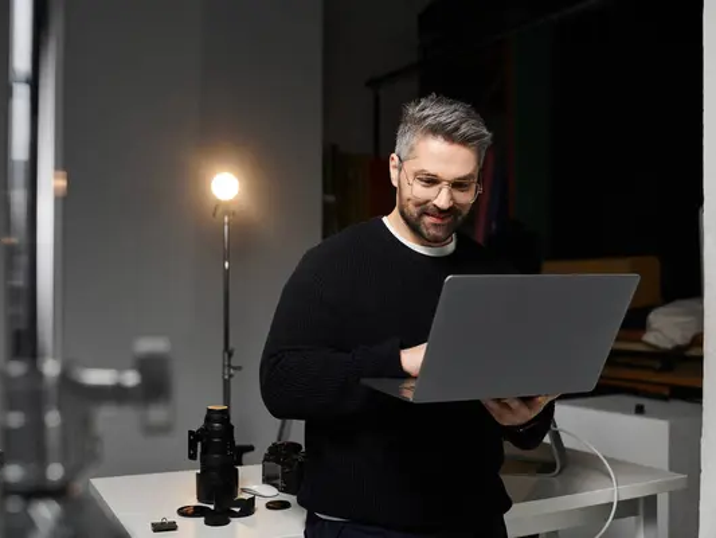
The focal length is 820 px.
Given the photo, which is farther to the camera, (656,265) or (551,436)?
(656,265)

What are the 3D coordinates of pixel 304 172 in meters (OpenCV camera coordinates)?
(-0.26, -0.47, 3.97)

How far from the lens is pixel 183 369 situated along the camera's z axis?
3665 mm

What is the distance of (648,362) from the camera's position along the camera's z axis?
331 centimetres

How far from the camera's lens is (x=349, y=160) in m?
4.33

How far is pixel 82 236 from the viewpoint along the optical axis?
3406 mm

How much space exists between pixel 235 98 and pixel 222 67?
0.49ft

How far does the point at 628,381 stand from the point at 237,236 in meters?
1.84

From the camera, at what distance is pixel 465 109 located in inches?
54.0

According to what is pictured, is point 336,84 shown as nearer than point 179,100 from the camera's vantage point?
No

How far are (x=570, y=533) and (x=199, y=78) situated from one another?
96.4 inches

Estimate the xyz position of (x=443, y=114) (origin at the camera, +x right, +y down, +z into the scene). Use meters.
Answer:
(0.14, -0.25, 1.34)

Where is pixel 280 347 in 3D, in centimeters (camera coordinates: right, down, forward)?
(-13, 13, 132)

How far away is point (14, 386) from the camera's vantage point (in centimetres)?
327

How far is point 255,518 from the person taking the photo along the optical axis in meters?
1.64

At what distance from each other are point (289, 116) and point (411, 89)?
92 cm

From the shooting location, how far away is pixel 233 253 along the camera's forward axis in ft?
12.4

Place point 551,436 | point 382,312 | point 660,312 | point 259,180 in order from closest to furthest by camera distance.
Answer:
point 382,312, point 551,436, point 660,312, point 259,180

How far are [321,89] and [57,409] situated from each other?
1.94 metres

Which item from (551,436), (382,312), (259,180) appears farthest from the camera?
(259,180)

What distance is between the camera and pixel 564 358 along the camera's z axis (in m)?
1.18

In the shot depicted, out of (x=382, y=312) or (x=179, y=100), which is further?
(x=179, y=100)

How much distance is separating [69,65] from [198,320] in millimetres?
1218
